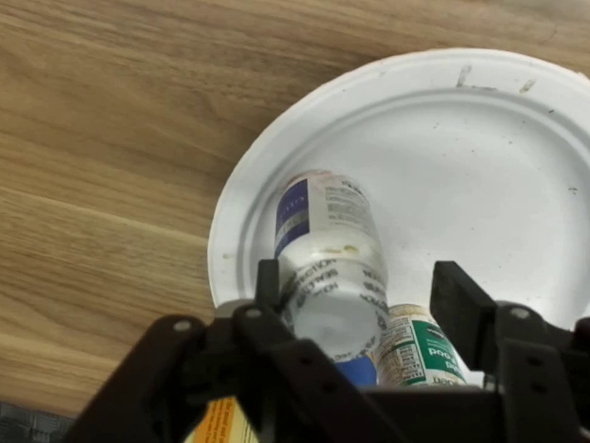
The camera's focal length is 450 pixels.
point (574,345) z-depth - 12.0 cm
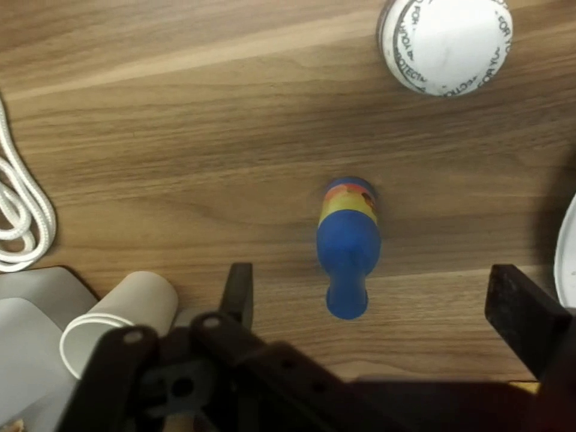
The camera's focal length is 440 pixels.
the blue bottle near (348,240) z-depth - 20.4 cm
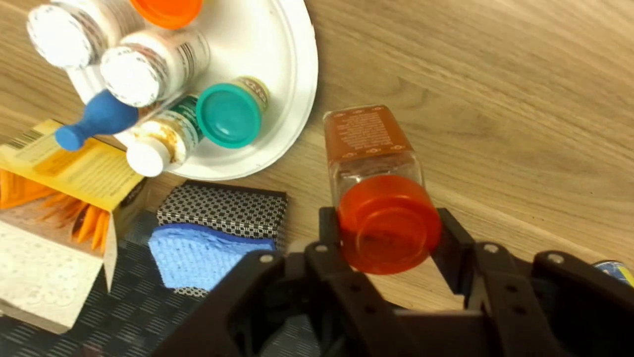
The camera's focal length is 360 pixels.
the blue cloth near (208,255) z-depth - 32.2 cm
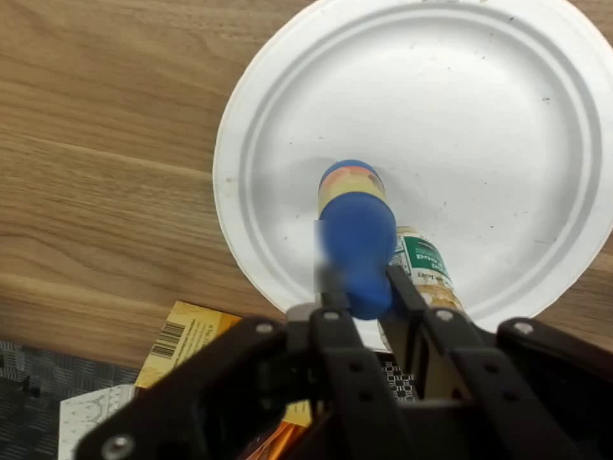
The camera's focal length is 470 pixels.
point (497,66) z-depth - 24.5 cm
